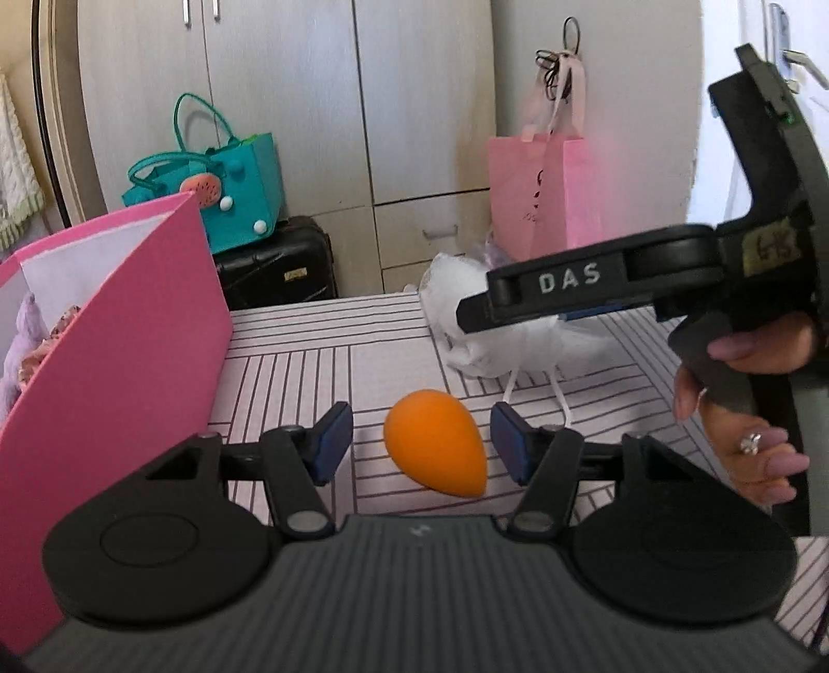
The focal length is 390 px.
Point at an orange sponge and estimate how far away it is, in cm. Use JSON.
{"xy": [438, 449], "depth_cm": 15.1}
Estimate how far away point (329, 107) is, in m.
0.794
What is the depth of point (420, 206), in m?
1.003
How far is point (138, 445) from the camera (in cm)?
11.8
